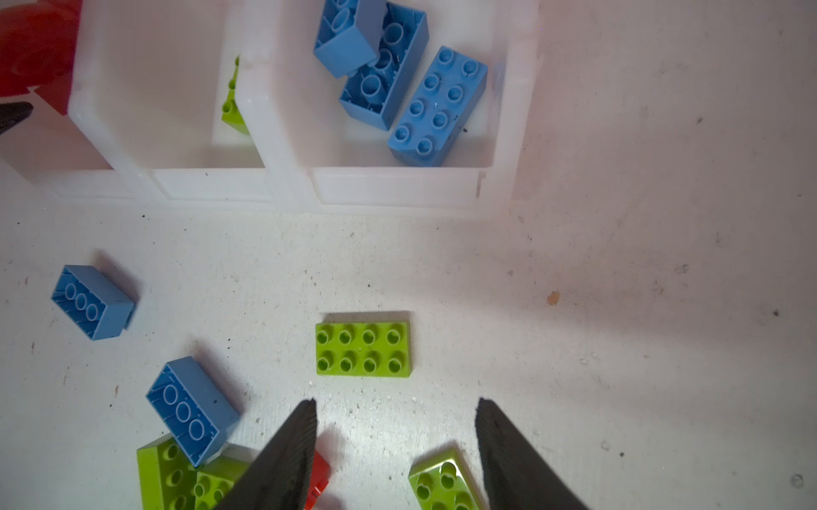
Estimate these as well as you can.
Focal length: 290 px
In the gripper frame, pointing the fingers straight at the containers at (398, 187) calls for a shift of 5 mm right and 48 mm up.
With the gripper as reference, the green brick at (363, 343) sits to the left.
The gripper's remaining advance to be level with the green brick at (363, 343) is 79 mm.
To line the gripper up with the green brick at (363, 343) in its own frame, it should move 17 mm left and 44 mm down.
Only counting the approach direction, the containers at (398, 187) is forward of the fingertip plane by 90 mm.
